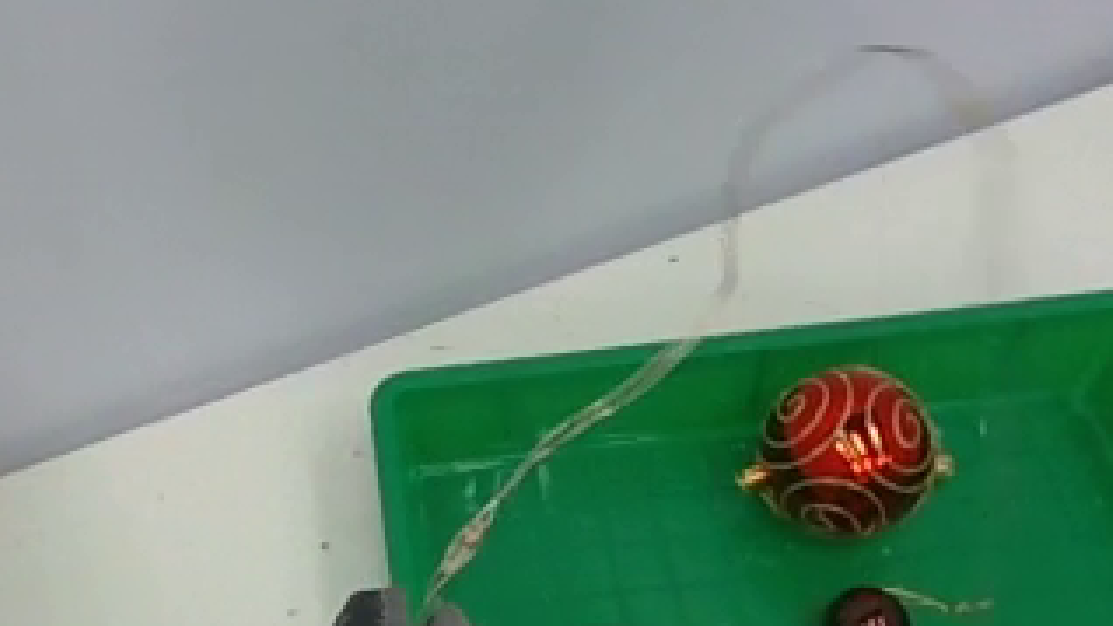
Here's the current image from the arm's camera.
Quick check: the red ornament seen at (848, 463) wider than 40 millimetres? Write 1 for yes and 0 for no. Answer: 1
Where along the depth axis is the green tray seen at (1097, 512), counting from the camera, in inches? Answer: 25.4 inches.
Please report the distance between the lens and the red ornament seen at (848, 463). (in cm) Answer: 59.5 centimetres.
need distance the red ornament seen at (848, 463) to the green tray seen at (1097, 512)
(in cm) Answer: 14.6 centimetres.
